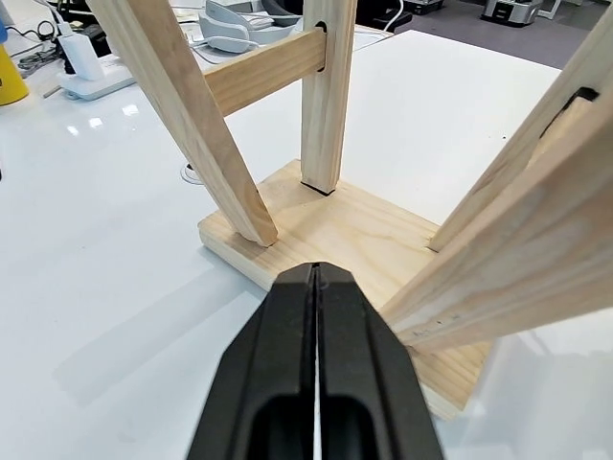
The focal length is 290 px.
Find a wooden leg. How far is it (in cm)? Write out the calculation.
Pixel: (324, 88)
Opposite edges: (303, 96), (347, 96)
Apparent size = 347 − 303 = 44 px
True size ≈ 3.3 cm
Distance = focal length × true size ÷ apparent size = 290 × 3.3 ÷ 44 = 21.8 cm
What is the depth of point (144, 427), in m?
0.18
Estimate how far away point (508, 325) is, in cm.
10.4
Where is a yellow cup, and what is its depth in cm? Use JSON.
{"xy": [13, 90], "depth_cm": 47.3}
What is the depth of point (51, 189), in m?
0.33
